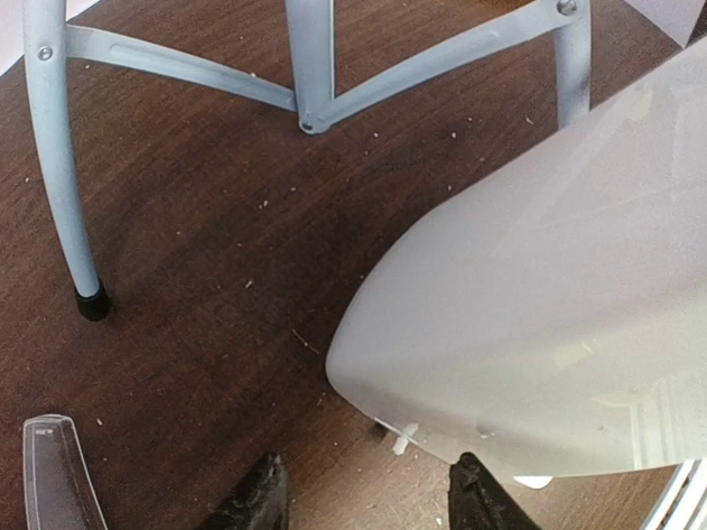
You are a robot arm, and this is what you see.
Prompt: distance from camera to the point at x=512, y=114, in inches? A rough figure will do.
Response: Maybe 10 in.

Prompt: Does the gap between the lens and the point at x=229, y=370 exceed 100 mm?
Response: Yep.

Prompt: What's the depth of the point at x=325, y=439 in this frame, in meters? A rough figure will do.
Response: About 0.17 m.

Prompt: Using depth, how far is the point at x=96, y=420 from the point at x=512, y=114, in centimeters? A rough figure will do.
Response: approx 34 cm

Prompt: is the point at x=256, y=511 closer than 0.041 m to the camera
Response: Nope.

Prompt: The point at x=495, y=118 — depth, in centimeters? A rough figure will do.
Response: 24 cm, roughly.

